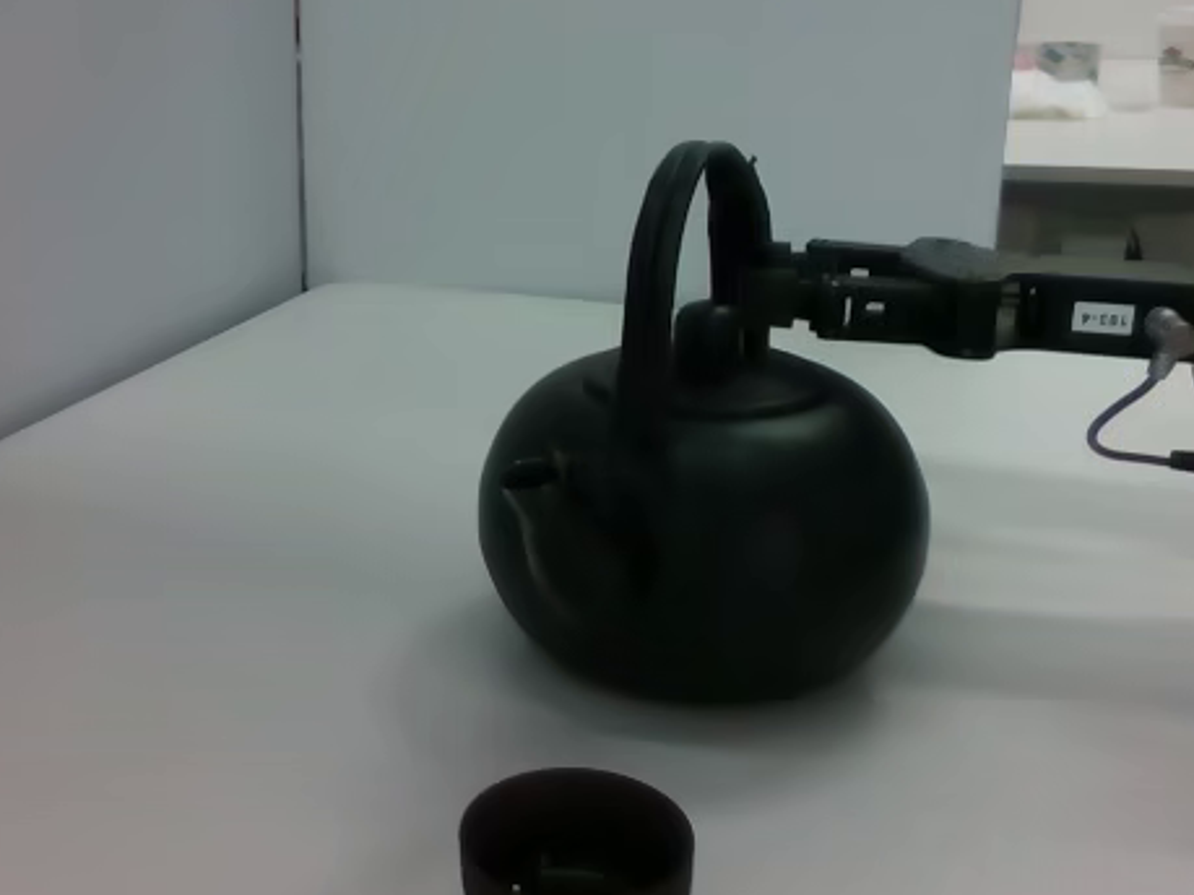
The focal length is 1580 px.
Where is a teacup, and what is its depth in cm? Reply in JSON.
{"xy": [576, 857], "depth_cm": 37.0}
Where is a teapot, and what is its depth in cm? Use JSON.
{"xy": [708, 521], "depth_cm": 42.4}
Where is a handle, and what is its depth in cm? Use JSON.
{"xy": [669, 222], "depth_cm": 43.2}
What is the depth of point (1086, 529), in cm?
59.0
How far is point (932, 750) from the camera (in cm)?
43.8
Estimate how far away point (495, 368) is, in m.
0.80
